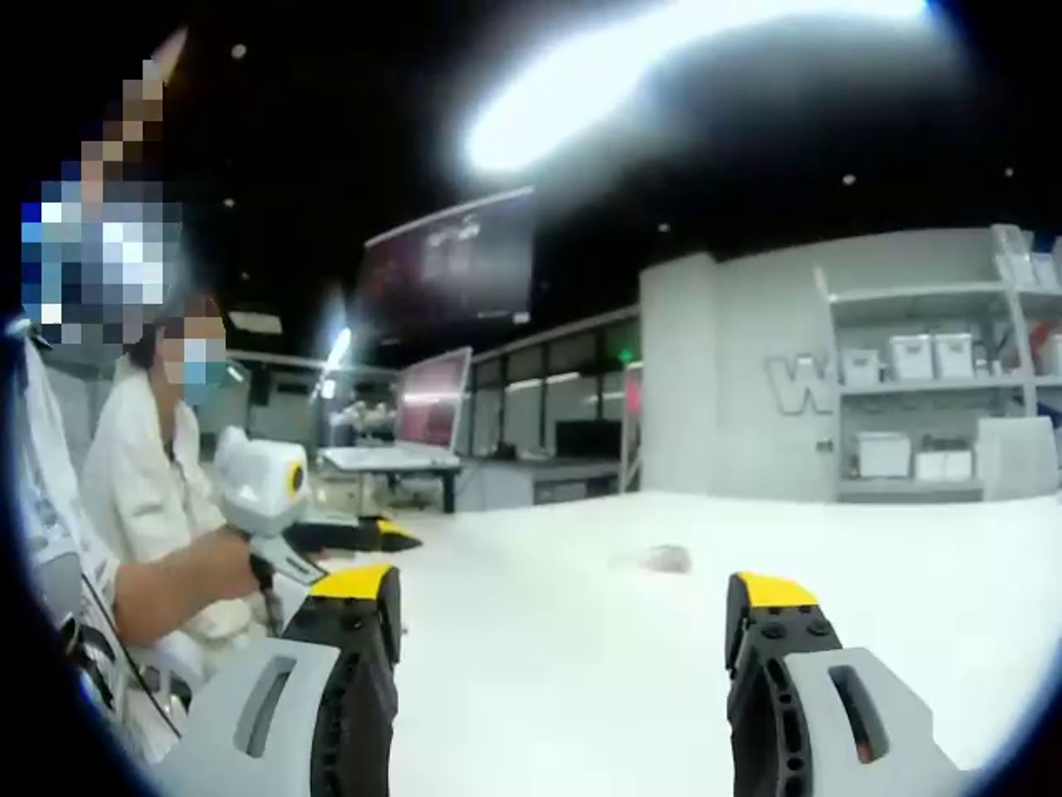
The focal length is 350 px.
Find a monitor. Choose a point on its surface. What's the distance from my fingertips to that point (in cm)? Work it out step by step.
Where the fingertips would meet: at (581, 556), depth ≈ 12.8 cm
Monitor: at (433, 382), depth ≈ 82.6 cm
Ahead = object depth − fingertip depth = 82.6 − 12.8 = 69.8 cm
Right of the fingertips ≈ -30.0 cm
Down from the fingertips ≈ -12.8 cm
Distance = √(ahead² + right² + down²) = √(69.8² + (-30.0)² + (-12.8)²) = 77.0 cm
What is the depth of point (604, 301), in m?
3.779
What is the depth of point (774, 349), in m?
2.480
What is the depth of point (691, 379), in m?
2.833
